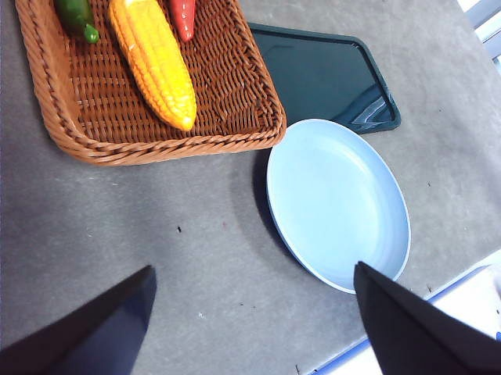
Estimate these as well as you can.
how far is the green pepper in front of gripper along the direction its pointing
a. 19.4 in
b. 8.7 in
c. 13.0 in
b. 8.7 in

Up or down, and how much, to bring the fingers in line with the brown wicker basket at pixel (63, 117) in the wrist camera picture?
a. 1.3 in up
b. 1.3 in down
a. 1.3 in up

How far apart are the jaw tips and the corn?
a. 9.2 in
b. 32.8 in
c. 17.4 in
a. 9.2 in

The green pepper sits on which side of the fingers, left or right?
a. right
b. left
b. left

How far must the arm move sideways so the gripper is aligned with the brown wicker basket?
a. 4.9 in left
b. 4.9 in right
a. 4.9 in left

